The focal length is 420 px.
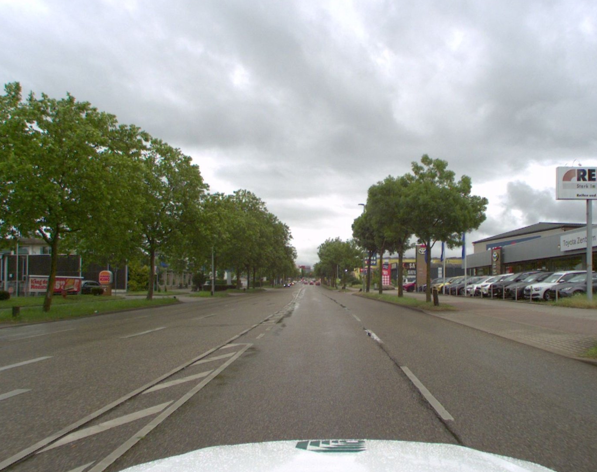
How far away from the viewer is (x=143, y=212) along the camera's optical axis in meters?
31.0

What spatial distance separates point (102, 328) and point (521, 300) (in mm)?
20993

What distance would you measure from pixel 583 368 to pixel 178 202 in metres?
31.0

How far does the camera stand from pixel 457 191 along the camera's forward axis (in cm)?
1902

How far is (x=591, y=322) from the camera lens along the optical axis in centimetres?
1168

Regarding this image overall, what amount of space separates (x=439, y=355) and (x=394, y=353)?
0.89m

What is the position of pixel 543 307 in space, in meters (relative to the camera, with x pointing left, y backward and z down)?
(-10.76, -17.70, 3.09)

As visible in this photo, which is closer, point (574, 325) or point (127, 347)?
point (127, 347)

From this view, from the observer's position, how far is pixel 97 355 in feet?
29.6

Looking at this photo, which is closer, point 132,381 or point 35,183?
point 132,381

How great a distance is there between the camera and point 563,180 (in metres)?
18.7

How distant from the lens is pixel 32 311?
835 inches

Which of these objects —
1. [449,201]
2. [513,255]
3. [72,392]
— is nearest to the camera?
[72,392]

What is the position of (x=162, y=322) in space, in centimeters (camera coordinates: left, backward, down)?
(539, -1709, 344)

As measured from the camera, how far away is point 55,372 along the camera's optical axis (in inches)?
291

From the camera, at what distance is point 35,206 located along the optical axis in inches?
747

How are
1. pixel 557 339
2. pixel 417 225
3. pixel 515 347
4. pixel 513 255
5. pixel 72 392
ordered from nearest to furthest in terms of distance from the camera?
1. pixel 72 392
2. pixel 515 347
3. pixel 557 339
4. pixel 417 225
5. pixel 513 255

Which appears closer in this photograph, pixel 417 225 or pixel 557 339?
pixel 557 339

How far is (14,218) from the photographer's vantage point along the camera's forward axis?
18.4 m

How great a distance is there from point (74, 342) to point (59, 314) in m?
11.4

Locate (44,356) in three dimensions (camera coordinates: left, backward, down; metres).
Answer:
(5.45, -9.30, 2.58)

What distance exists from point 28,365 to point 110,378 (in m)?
2.42

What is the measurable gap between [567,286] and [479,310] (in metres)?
6.57
